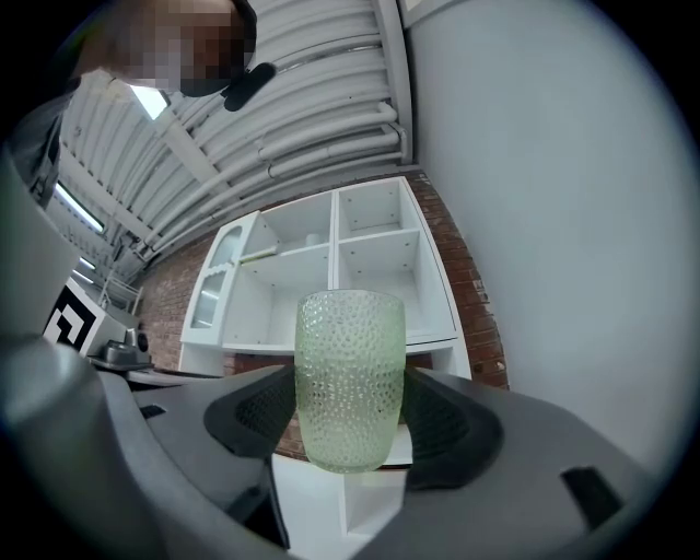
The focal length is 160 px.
Input: Depth to pixel (283,148), please. Answer in centimetres.
Output: It's about 91 centimeters away.
Input: Distance of pixel (295,170) from the lens in centimetres?
Output: That's 109 centimeters.
Input: Compared to pixel (480,374), how much farther from the lens is pixel (327,141) in centimetres?
Output: That's about 52 centimeters.
Input: Give the depth of pixel (276,225) relative to the camera. Answer in centimetres.
Output: Pixel (276,225) sits about 80 centimeters away.
